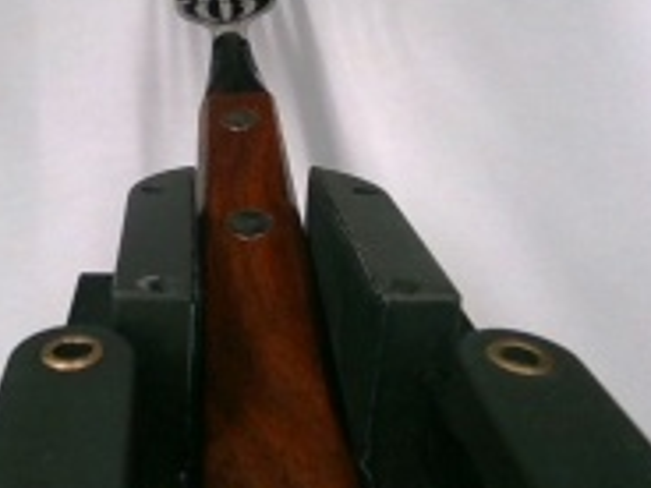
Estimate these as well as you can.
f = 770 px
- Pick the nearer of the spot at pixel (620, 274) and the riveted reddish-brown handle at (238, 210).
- The riveted reddish-brown handle at (238, 210)
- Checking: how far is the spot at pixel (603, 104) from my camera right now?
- About 21.3 cm
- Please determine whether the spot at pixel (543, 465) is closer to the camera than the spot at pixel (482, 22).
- Yes
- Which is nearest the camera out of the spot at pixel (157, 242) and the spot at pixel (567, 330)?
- The spot at pixel (157, 242)
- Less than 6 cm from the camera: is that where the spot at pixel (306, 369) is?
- No
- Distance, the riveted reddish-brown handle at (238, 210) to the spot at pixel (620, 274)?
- About 12.5 cm
